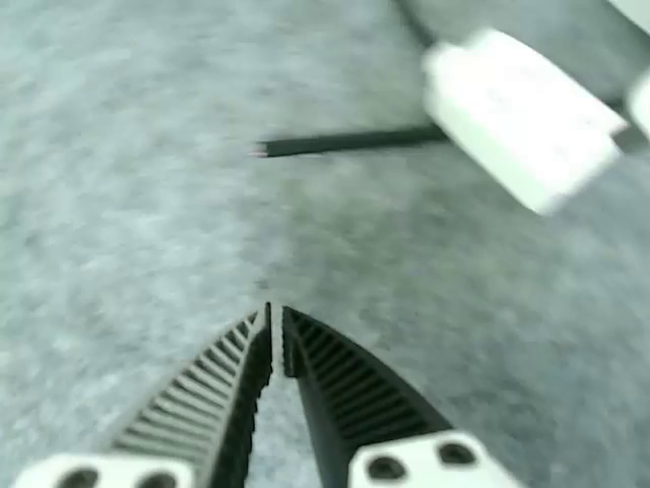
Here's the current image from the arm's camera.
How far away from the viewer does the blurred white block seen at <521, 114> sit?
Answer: approximately 13.0 cm
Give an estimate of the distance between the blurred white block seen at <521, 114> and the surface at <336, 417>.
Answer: approximately 9.7 cm
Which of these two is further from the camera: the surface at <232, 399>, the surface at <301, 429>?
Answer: the surface at <301, 429>
